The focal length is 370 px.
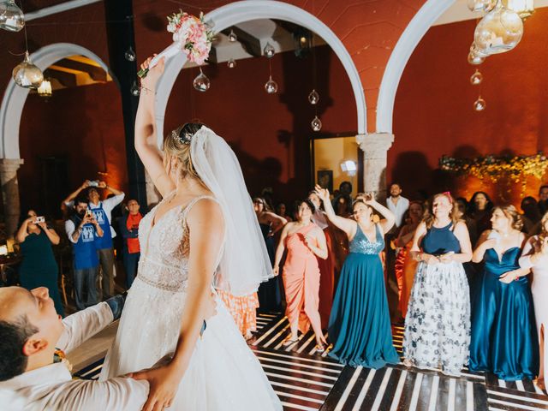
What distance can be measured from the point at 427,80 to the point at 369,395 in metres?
6.13

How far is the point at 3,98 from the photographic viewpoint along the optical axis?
7.09 m

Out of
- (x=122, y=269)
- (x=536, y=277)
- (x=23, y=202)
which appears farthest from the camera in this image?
(x=23, y=202)

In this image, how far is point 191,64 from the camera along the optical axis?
871 cm

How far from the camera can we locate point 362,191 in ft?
25.8

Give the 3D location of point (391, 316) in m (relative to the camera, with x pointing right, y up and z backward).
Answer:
(1.45, -1.37, -4.55)

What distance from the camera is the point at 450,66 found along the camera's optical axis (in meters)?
6.91

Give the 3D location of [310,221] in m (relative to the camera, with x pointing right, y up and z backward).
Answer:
(0.41, -0.18, -4.11)

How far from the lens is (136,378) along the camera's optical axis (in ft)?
3.33

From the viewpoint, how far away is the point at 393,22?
14.8ft

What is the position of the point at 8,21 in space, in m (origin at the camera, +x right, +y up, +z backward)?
(-1.85, 1.28, -2.57)

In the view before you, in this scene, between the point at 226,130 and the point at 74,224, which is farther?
the point at 226,130

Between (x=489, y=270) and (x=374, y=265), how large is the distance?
1.00 metres

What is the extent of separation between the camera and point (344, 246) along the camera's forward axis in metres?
4.72

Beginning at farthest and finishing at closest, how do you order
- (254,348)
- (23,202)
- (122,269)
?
(23,202)
(122,269)
(254,348)

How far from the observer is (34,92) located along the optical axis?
31.4ft

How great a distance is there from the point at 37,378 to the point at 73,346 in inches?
18.4

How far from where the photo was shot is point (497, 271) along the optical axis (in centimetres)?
327

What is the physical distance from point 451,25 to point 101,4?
20.3 feet

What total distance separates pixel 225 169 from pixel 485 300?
2.93 m

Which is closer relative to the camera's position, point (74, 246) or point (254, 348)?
point (254, 348)

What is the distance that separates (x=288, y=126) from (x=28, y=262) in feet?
19.3

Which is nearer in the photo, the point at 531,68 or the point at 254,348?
the point at 254,348
